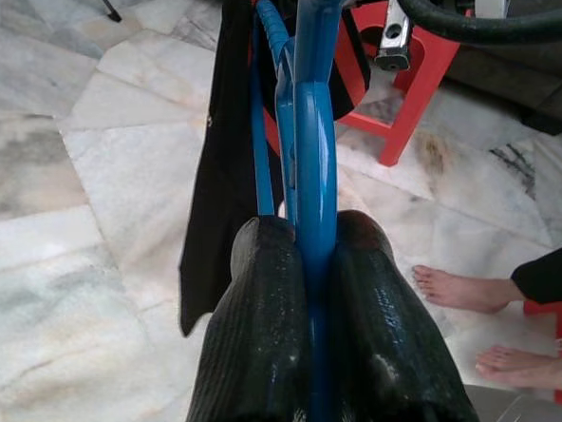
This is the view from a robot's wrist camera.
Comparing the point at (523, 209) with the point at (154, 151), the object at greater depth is the point at (523, 209).
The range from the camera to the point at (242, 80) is 7.5 inches.
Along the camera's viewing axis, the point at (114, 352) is 30.6 inches out.
